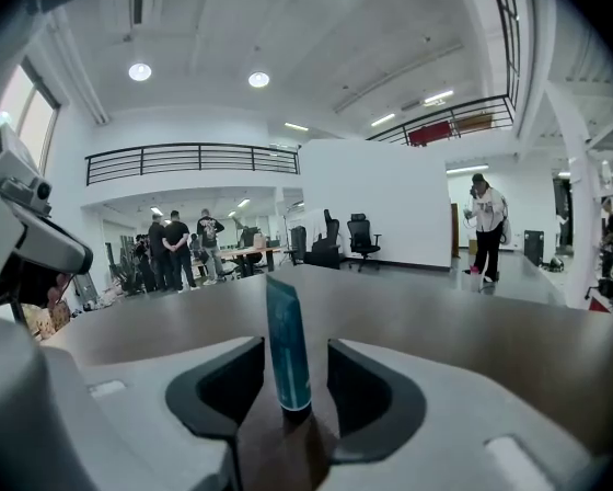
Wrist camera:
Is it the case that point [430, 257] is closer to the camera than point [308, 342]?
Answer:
No.
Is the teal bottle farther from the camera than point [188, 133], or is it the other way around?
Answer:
Point [188, 133].
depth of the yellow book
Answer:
I'd need a view that shows the yellow book, and this one doesn't.
